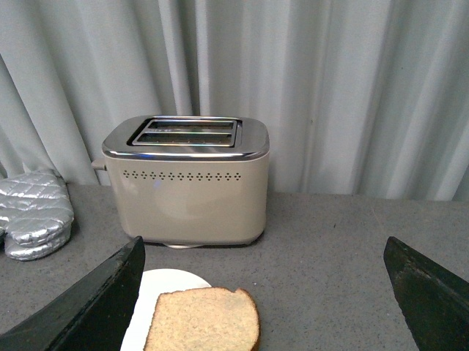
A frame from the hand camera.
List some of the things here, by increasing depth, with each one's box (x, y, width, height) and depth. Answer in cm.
1. bread slice: [144, 287, 116, 64], 35.6 cm
2. beige toaster: [93, 116, 176, 131], 41.8 cm
3. white plate: [121, 269, 89, 82], 42.7 cm
4. silver oven mitt: [0, 170, 73, 90], 50.8 cm
5. gray curtain: [0, 0, 469, 200], 52.3 cm

